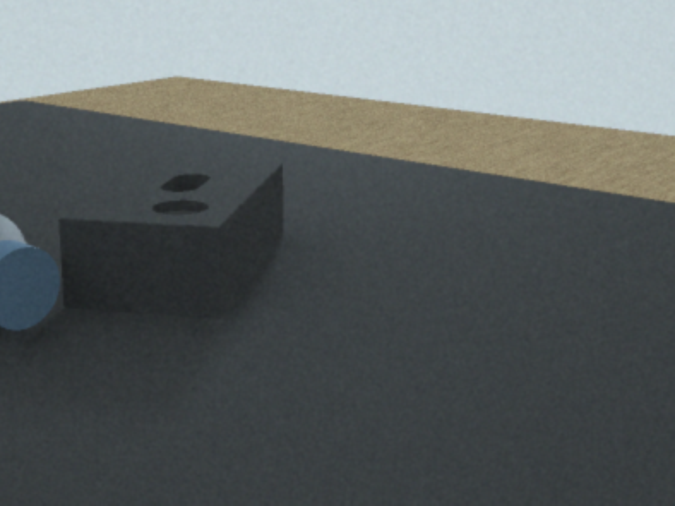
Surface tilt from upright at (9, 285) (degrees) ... 0
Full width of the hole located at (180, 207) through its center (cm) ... 2.3
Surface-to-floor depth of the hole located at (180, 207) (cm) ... 0.4
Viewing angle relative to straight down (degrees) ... 73
